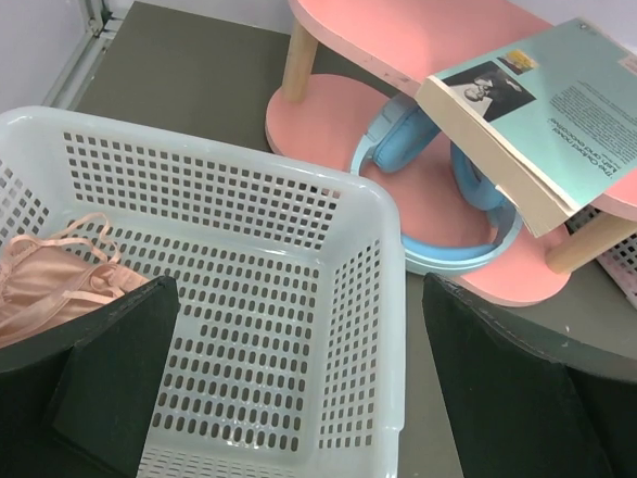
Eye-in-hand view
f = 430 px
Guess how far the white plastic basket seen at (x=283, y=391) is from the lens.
about 0.365 m
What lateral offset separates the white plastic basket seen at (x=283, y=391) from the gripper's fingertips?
left by 0.011 m
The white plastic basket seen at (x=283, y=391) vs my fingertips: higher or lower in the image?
lower
